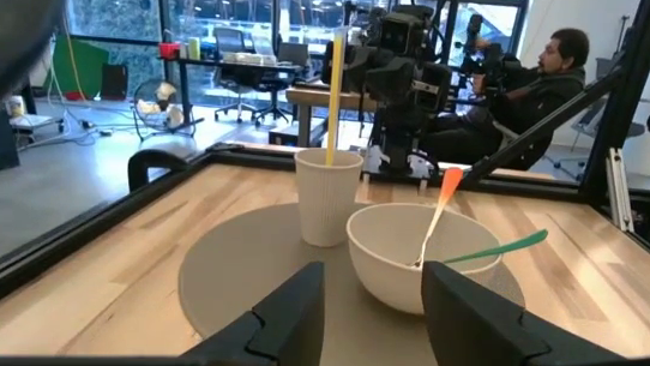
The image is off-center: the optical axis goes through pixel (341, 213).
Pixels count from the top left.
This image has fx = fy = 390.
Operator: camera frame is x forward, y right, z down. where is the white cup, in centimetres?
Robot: (44.8, -1.6, -3.7)
